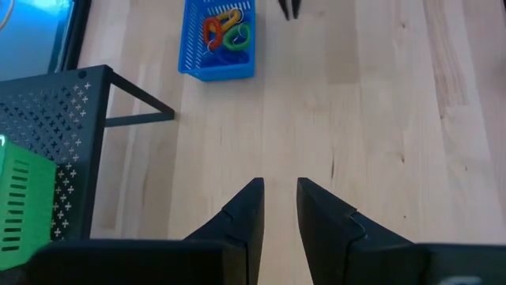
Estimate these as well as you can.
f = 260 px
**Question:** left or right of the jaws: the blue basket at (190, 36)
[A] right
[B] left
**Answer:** [B] left

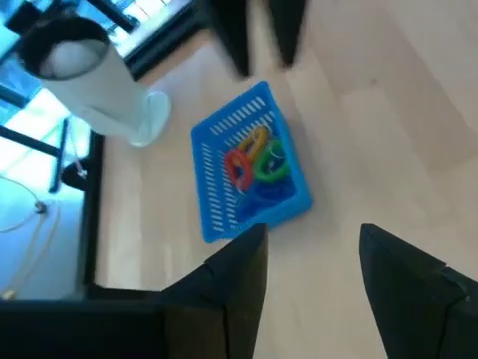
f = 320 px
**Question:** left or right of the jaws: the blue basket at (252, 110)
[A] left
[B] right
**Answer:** [A] left

